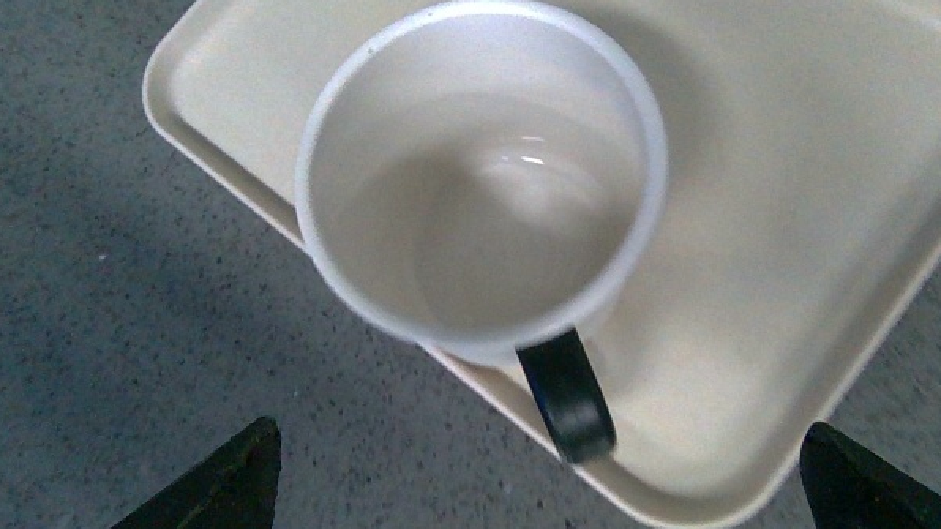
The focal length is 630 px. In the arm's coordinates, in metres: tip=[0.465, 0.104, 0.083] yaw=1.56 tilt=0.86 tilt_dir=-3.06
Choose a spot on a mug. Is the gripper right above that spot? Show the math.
Mug: at (483, 160)
Spot straight below the gripper: (547, 480)
Offset right in the image ≈ -0.022 m
Offset up in the image ≈ 0.117 m
Image right, in the arm's axes = (cos(yaw), sin(yaw)) = (cos(1.56), sin(1.56)) = (0.011, 1.000)
Image up, in the arm's axes = (-sin(yaw), cos(yaw)) = (-1.000, 0.011)
Move = offset right × image right + offset up × image up = -0.022 × (0.011, 1.000) + 0.117 × (-1.000, 0.011) = (-0.117, -0.021) m
Goal = tip + move = (0.465, 0.104) + (-0.117, -0.021) = (0.348, 0.083) m
Length of the move = √((-0.117)² + (-0.021)²) = 0.119 m
Lined up (within 0.02 m)? 0.119 ≥ 0.02, so no
